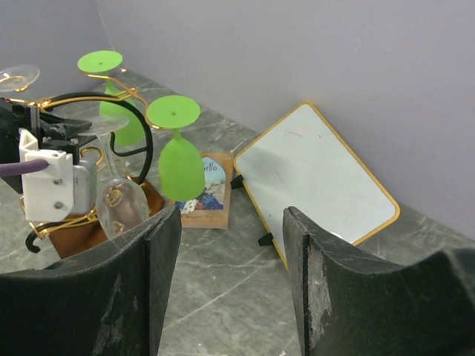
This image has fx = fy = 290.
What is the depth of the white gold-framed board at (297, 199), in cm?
53.0
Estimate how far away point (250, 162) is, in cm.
63.1
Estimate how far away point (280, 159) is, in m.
0.594
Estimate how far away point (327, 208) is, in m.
0.508
